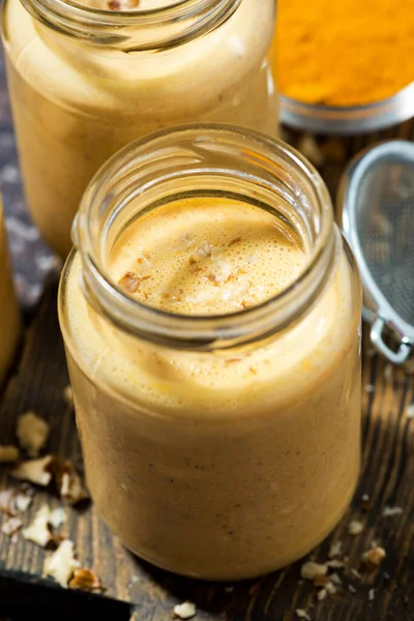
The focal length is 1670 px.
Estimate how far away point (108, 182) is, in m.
0.437
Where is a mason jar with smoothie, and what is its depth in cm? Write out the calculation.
Position in the image: (214, 352)
Opposite edges: (193, 125), (233, 579)
Size in the image = √((233 − 193)² + (579 − 125)²) = 456 px
Physical size ≈ 12.1 cm
Depth = focal length × physical size / size in the image = 1670 × 12.1 / 456 = 44.3 cm
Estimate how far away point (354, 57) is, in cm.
63.0
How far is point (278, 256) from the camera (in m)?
0.449
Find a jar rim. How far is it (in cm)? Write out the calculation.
Position in the image: (138, 178)
Opposite edges: (76, 219), (334, 253)
Size in the image = √((334 − 76)² + (253 − 219)²) = 260 px
Physical size ≈ 6.5 cm
Depth = focal length × physical size / size in the image = 1670 × 6.5 / 260 = 41.8 cm
